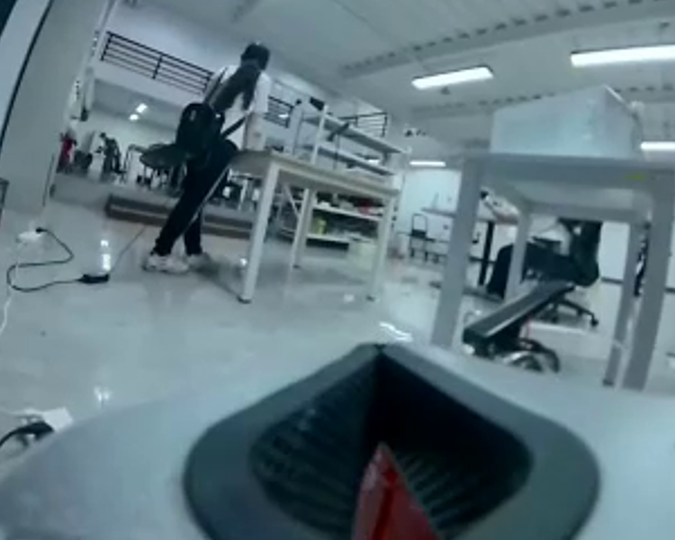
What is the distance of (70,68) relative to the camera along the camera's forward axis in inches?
75.16

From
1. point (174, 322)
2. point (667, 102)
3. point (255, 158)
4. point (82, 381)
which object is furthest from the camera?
point (667, 102)

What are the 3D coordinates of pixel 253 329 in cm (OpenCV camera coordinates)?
(-33.0, 24.1, 136.6)

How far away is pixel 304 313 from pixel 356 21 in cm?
331.1

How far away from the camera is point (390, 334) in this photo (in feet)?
5.406

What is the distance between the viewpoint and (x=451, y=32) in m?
2.965

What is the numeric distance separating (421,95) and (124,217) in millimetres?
4085

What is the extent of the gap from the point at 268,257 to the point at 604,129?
8.829ft

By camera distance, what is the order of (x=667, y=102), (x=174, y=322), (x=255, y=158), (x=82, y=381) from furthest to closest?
1. (x=667, y=102)
2. (x=255, y=158)
3. (x=174, y=322)
4. (x=82, y=381)

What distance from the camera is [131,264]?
5.779 ft

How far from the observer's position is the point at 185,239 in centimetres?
190.0

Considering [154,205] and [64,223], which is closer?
[64,223]

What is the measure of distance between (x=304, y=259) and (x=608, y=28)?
11.925 ft

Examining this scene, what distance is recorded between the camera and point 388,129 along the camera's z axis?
15.140ft

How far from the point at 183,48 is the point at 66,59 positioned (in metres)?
3.610

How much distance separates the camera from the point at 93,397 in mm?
711

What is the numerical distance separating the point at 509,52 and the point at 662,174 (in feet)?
11.847

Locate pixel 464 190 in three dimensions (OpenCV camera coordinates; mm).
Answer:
(344, -207, 860)

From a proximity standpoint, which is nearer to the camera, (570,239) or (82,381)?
(82,381)

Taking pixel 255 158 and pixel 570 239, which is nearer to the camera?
pixel 255 158

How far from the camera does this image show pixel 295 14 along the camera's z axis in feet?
10.431

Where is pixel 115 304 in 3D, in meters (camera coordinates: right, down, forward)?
(-0.839, 0.166, 1.220)

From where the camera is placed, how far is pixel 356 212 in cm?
467.8
